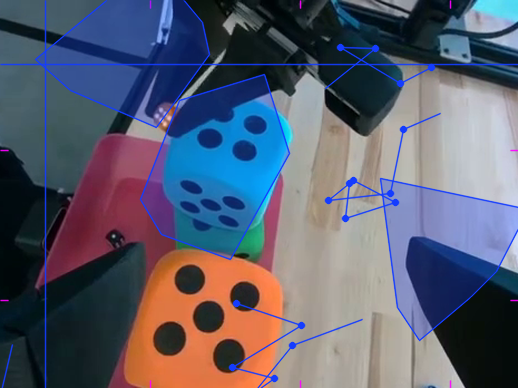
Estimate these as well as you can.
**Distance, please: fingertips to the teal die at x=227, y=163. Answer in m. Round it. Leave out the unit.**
0.15

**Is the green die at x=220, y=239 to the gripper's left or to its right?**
left

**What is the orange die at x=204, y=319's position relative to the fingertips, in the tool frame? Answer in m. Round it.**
left by 0.04, down by 0.07, forward by 0.07

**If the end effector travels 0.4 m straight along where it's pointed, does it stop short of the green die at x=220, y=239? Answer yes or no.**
no

